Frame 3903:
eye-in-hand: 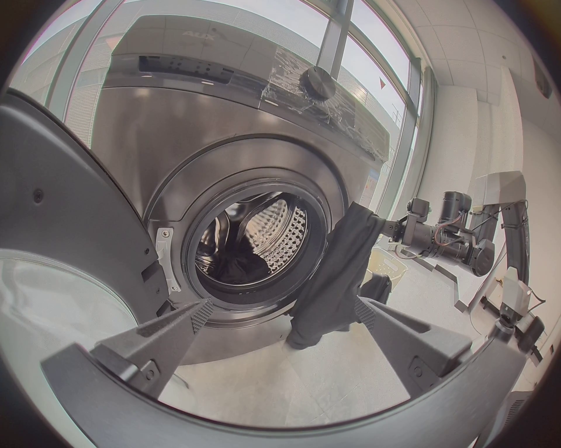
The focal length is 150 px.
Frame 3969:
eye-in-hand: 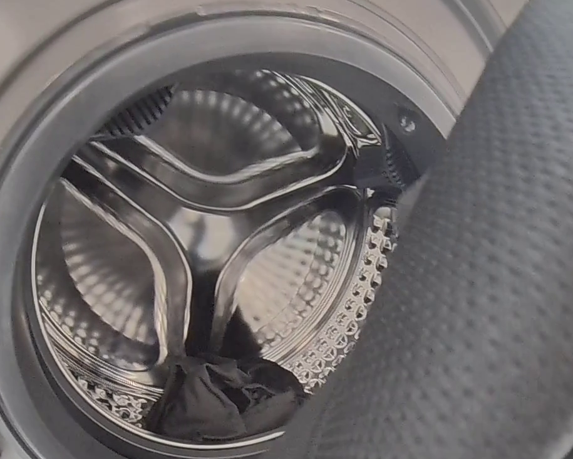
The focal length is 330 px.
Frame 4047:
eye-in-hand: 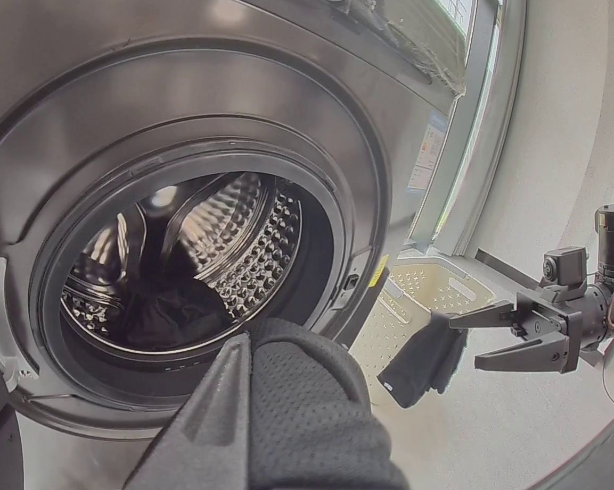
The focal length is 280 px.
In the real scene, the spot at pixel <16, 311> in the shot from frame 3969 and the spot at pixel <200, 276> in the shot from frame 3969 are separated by 0.300 m, point to point.
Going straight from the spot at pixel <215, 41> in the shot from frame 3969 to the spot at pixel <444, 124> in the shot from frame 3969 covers 0.123 m.
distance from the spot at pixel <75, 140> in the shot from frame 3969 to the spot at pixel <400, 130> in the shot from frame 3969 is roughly 0.163 m
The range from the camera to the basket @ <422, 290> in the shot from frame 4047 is 0.986 m.
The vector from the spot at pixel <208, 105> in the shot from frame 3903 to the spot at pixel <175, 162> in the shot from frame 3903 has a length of 0.080 m.
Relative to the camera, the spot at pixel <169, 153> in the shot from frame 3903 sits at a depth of 0.147 m.
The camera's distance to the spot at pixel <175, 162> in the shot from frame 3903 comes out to 0.155 m.
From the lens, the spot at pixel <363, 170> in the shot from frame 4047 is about 0.280 m away.
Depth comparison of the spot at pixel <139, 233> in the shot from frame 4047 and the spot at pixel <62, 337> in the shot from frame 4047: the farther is the spot at pixel <139, 233> in the shot from frame 4047.
